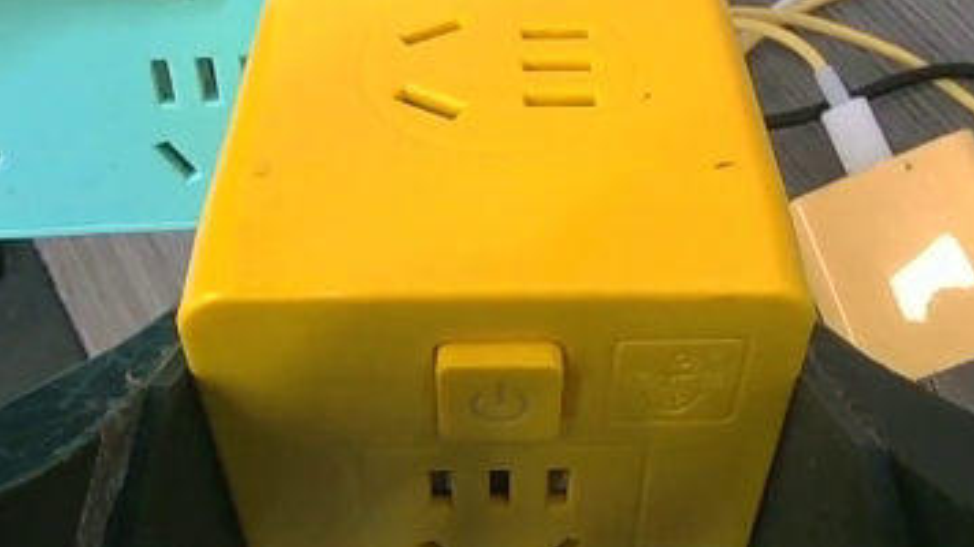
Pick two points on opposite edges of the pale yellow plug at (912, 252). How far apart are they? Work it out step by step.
Physical size ≈ 4.1 cm
Opposite edges: (875, 166), (962, 364)
Size in pixels = √((962 - 875)² + (364 - 166)²) = 216 px
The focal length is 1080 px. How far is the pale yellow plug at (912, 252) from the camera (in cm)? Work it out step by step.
Distance = focal length · physical size / size in pixels = 1080 · 4.1 / 216 = 20.5 cm
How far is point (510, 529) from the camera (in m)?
0.115
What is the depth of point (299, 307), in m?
0.095
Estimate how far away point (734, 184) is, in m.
0.105
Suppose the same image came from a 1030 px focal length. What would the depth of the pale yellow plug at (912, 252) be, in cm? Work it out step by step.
Distance = focal length · physical size / size in pixels = 1030 · 4.1 / 216 = 19.6 cm
